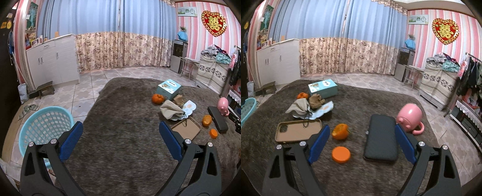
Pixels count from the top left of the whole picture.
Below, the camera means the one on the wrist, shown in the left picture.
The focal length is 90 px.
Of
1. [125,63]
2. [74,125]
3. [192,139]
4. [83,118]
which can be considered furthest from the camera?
[125,63]

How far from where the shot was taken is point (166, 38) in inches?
84.31

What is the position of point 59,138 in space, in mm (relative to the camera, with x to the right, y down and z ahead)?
(-57, 39, 66)

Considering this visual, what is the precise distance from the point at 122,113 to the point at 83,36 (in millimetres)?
2105

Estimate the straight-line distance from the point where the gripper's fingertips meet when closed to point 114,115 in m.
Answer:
0.152

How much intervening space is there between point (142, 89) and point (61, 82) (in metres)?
1.600

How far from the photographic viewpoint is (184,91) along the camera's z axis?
396mm

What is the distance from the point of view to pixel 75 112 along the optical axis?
99.3 centimetres

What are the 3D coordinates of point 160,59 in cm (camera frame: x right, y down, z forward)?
(123.7, -114.0, 252.8)

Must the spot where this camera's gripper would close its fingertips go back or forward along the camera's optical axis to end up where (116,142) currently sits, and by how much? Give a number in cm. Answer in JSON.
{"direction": "forward", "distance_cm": 7.6}

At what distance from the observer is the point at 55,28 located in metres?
1.195

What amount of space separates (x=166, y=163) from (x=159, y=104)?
22.0cm

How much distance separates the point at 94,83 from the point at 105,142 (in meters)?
1.480

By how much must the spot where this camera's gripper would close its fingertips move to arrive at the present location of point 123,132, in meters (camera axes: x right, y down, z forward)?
(0.009, 0.061, 0.102)

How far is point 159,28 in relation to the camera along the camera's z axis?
196.5 cm

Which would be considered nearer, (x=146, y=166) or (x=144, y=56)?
(x=146, y=166)

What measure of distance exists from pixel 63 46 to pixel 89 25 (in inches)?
34.08

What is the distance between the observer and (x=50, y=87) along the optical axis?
1.286 metres

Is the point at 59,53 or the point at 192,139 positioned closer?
the point at 192,139

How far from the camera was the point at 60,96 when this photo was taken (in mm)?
1247

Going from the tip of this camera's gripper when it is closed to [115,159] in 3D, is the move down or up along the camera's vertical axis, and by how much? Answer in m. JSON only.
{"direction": "down", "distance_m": 0.104}

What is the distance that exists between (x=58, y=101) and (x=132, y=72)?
1643mm

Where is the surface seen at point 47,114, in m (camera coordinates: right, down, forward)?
(-0.303, 0.076, 0.295)

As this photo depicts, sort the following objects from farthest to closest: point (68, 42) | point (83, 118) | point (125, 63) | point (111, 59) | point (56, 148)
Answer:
point (125, 63), point (111, 59), point (68, 42), point (83, 118), point (56, 148)

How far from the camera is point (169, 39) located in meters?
2.176

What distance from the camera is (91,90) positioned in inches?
54.82
